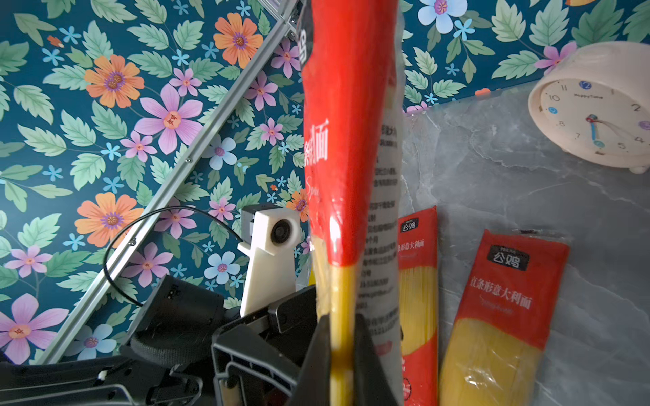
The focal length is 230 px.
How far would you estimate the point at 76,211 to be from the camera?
0.49 m

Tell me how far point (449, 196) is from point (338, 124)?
388mm

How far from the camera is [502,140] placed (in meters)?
0.38

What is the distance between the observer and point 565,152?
303mm

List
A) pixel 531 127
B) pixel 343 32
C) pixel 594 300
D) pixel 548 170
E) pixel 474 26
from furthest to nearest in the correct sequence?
pixel 474 26, pixel 531 127, pixel 548 170, pixel 594 300, pixel 343 32

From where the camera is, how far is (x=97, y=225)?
1.660 feet

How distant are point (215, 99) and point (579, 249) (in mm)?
727

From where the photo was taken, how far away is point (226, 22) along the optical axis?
1.860 feet

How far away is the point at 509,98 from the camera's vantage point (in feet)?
1.36

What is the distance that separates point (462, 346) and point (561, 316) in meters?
0.10

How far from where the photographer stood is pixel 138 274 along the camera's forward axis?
1.807 feet

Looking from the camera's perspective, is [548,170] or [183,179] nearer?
[548,170]

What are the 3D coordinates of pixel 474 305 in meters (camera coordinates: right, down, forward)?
(0.161, 0.124, 0.273)

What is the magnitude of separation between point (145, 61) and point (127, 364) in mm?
580

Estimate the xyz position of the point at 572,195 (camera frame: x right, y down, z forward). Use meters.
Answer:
(0.281, 0.000, 0.275)

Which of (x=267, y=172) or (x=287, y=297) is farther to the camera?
(x=267, y=172)

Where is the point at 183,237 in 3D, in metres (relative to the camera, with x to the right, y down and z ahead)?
(-0.406, 0.102, 0.586)

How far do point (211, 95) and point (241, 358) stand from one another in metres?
0.61

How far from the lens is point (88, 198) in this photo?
1.621 ft

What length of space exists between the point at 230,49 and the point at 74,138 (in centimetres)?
37.8

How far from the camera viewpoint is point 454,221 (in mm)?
375

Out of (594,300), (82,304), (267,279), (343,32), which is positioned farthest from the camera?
(82,304)

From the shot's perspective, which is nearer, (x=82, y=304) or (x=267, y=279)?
(x=267, y=279)
